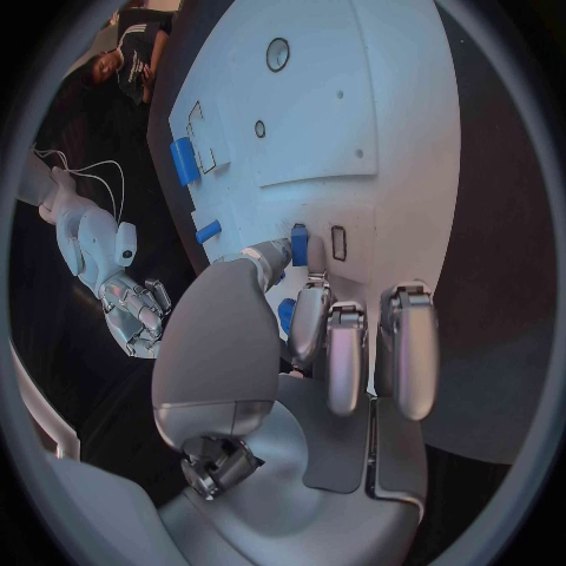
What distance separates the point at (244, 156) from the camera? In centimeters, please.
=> The depth is 14.7 cm.
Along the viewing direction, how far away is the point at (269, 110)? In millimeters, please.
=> It's roughly 102 mm from the lens.
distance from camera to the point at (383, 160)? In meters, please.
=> Around 0.080 m.
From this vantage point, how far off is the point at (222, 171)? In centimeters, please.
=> It's about 18.1 cm away.
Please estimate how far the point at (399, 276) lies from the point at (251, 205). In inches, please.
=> I'd say 6.4 in.
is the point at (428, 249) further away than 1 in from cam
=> Yes.
